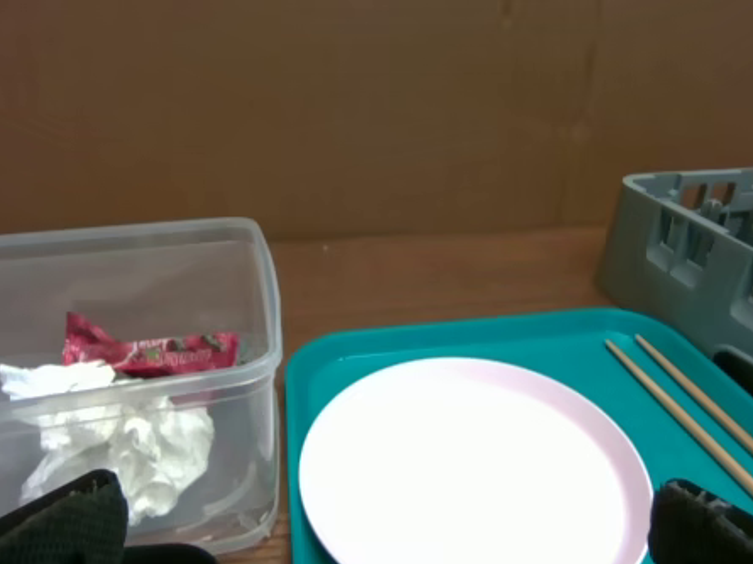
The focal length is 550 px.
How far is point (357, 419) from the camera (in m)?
0.34
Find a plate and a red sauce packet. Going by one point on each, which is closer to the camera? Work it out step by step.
Plate: at (478, 488), depth ≈ 30.2 cm
Red sauce packet: at (149, 358), depth ≈ 34.1 cm
Compare the depths: 30.2 < 34.1
Closer to the camera: plate
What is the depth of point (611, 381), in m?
0.39
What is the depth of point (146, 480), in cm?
24.1
